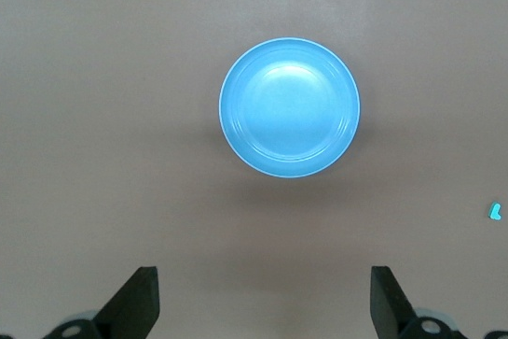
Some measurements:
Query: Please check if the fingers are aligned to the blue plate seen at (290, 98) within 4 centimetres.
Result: No
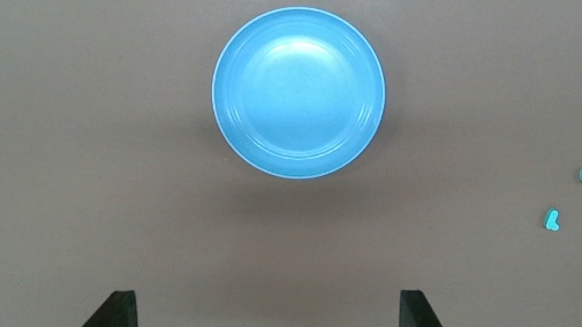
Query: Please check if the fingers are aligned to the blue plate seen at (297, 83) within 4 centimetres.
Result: No
